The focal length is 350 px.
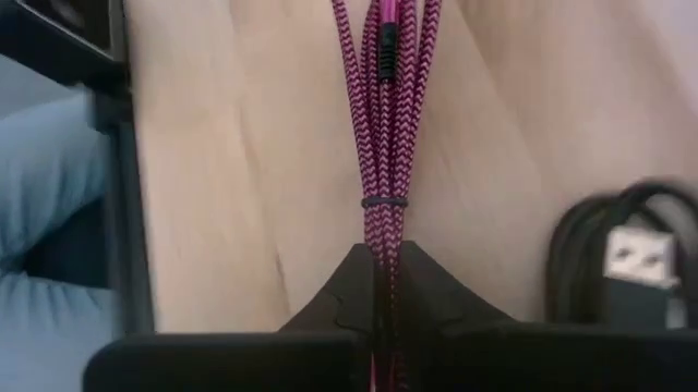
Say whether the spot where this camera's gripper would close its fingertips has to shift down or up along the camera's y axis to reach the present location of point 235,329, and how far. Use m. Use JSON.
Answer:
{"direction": "down", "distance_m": 0.030}

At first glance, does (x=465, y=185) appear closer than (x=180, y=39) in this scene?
Yes

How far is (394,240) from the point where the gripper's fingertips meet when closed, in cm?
0.9

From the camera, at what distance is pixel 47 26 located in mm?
135

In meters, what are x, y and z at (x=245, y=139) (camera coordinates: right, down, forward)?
(-0.042, -0.025, 0.148)

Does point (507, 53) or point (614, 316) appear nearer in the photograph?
point (614, 316)

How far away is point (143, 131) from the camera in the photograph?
0.165 metres

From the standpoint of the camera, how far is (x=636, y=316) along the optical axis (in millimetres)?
82

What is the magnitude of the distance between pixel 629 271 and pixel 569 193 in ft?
0.108

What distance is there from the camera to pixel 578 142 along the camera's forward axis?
11.4cm

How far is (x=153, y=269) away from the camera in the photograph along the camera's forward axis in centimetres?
14.7

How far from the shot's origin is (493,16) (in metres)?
0.131

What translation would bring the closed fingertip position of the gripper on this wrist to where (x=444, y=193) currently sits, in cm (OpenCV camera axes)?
(2.3, -2.0, 1.3)

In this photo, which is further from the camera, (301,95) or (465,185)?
(301,95)

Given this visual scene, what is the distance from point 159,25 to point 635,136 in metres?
0.208

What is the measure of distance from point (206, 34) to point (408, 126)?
0.117 metres

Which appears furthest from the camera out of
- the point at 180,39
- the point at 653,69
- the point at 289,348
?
the point at 180,39

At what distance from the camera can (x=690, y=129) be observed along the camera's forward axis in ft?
0.351

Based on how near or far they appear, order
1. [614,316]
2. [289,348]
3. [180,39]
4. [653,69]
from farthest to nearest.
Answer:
1. [180,39]
2. [653,69]
3. [614,316]
4. [289,348]

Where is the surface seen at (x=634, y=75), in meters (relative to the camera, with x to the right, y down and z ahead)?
(0.094, -0.040, 0.114)

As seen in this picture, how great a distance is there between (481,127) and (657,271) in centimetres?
6.4

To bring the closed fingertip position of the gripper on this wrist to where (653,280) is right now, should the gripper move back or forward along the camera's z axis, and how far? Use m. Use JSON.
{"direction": "back", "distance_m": 0.026}

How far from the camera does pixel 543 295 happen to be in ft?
0.353

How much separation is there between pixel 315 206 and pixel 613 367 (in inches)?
4.18

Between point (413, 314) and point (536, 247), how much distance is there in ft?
0.192

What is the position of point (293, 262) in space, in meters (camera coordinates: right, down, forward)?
(-0.019, 0.024, 0.131)

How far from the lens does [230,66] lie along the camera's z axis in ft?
0.522
